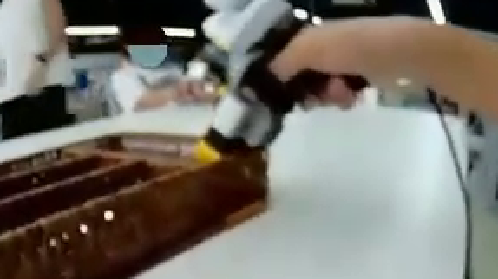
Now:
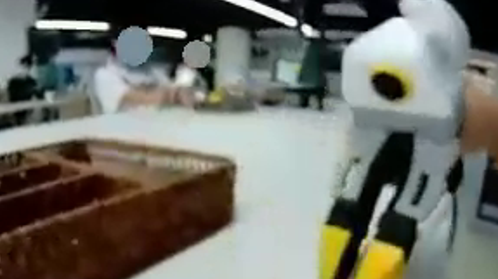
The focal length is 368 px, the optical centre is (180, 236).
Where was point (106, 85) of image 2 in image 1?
[123, 87]
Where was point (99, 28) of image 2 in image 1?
[110, 32]
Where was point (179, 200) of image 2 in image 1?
[221, 178]
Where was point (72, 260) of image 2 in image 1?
[131, 235]
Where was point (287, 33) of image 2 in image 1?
hidden
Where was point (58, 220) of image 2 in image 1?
[119, 196]
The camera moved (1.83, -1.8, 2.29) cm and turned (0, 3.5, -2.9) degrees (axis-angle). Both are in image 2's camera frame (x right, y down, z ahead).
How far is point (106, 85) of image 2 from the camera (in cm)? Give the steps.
Same point in image 1: (123, 87)
Lens distortion: too large to triangulate
Depth by eye ≈ 154.0 cm
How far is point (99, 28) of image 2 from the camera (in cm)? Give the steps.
Same point in image 1: (110, 32)
Lens distortion: too large to triangulate
Depth by eye ≈ 413.9 cm
